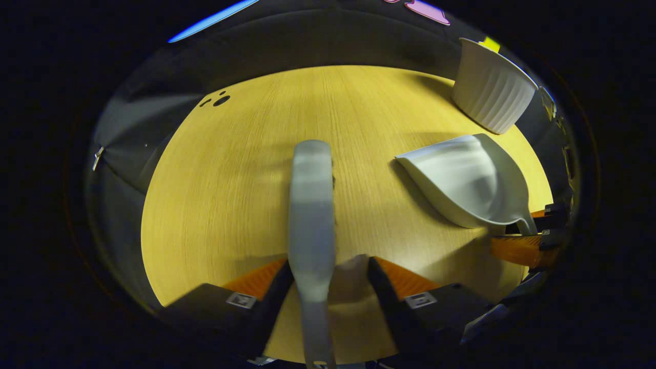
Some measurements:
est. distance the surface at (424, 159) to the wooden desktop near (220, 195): 11.7in.
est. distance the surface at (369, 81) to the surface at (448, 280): 18.3in.
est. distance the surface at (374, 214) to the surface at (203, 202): 9.8in.
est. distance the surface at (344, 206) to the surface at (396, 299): 5.2in.
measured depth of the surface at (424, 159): 7.7in.
